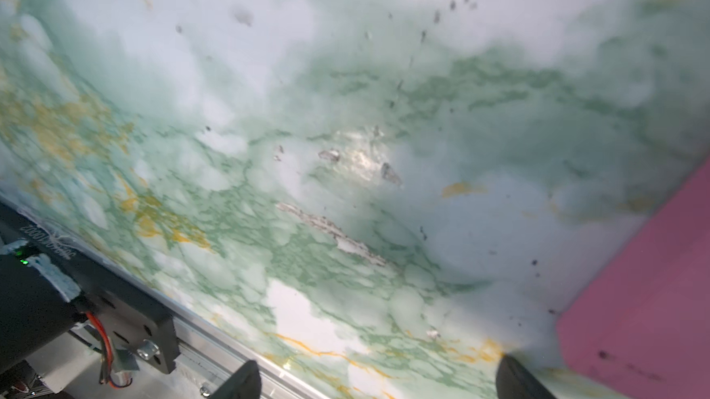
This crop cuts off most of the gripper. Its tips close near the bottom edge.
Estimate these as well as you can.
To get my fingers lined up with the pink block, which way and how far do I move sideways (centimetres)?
From here, 6.1cm right.
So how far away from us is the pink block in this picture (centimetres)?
It's about 5.9cm away.
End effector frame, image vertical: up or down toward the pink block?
Move up in the image.
